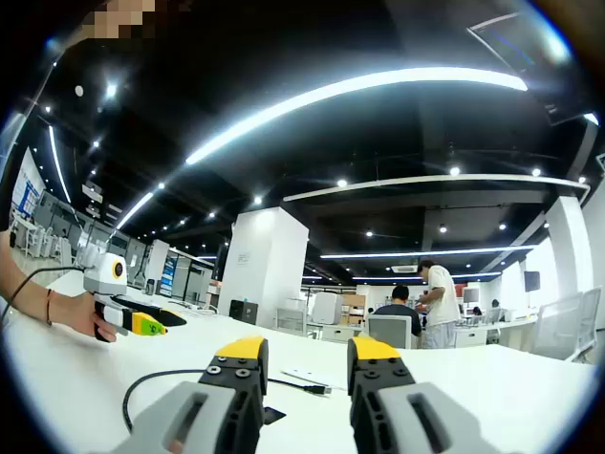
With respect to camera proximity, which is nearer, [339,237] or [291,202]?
[291,202]

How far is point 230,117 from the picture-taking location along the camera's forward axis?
220.5 centimetres

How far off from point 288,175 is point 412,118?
205.5 centimetres

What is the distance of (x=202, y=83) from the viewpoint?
174.0cm

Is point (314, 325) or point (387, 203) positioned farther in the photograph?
point (387, 203)

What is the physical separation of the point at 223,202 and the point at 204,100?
230.8 centimetres

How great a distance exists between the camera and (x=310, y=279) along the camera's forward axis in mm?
5345

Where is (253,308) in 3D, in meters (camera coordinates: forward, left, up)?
(2.615, 0.691, -1.133)

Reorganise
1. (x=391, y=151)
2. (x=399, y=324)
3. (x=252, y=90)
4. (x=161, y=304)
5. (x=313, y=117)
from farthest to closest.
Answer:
(x=391, y=151)
(x=313, y=117)
(x=252, y=90)
(x=399, y=324)
(x=161, y=304)

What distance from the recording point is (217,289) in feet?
11.21

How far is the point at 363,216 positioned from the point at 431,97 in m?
2.64

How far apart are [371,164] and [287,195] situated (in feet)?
4.82

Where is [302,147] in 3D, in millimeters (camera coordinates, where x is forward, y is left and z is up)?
(2646, 3, 1101)

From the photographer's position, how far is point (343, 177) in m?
3.04

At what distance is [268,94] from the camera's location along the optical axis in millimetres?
1898

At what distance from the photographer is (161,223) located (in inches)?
195.88

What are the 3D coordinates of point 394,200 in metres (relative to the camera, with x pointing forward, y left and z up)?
(3.093, -1.516, 0.462)

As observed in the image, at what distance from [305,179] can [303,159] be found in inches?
16.25

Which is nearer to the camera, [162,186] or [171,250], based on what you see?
[162,186]

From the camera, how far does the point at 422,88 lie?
4.670 feet

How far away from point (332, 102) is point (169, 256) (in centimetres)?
618.0

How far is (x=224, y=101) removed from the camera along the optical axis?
6.557 feet

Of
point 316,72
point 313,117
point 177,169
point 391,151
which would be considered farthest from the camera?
point 177,169
